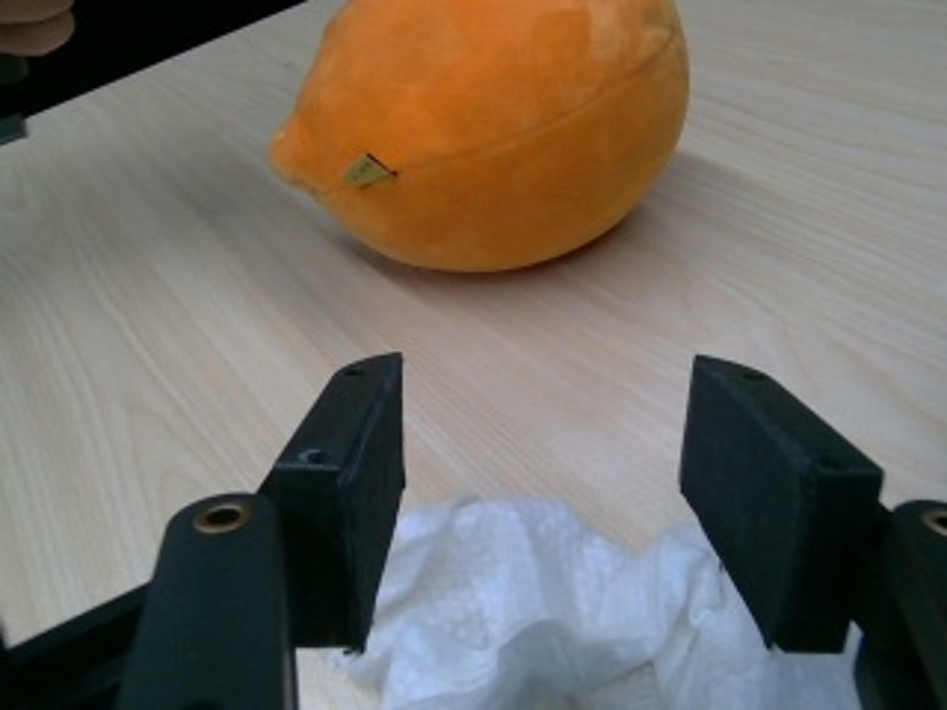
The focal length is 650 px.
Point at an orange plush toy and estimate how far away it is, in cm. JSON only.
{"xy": [480, 131], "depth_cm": 19.2}
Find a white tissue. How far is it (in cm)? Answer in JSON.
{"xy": [548, 652], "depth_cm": 13.0}
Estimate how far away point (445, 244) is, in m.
0.221
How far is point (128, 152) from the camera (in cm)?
39.6
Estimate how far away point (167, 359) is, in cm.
25.3
